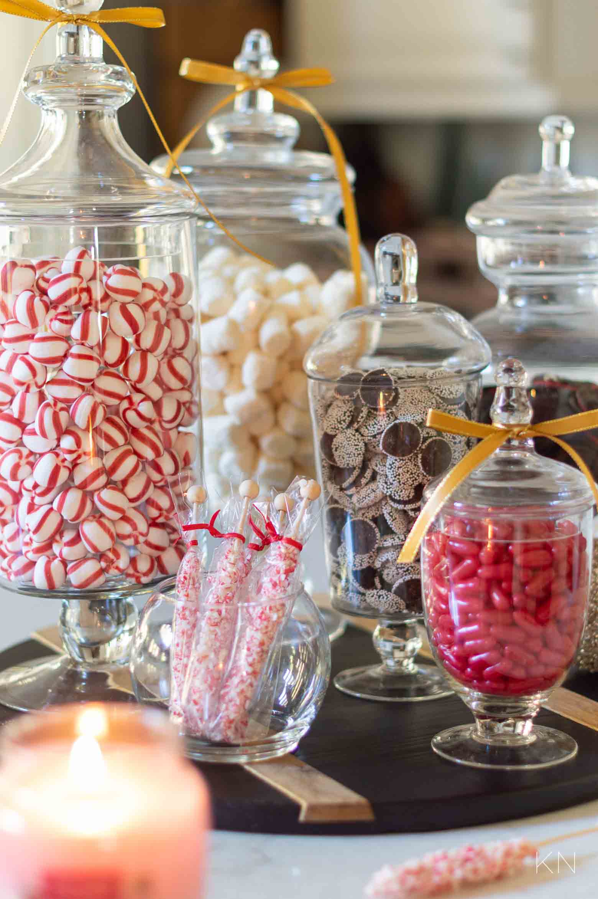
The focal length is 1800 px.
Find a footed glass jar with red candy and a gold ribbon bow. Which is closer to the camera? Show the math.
Footed glass jar with red candy: pixel (508, 593), depth ≈ 83.7 cm
Gold ribbon bow: pixel (292, 102), depth ≈ 112.4 cm
Depths: 83.7 < 112.4
Answer: footed glass jar with red candy
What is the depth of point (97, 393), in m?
0.904
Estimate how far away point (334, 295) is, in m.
1.087
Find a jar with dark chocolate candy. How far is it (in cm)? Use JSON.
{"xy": [386, 454], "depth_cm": 92.3}
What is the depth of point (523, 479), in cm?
85.1
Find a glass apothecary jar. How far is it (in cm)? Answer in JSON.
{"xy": [257, 291], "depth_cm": 107.5}
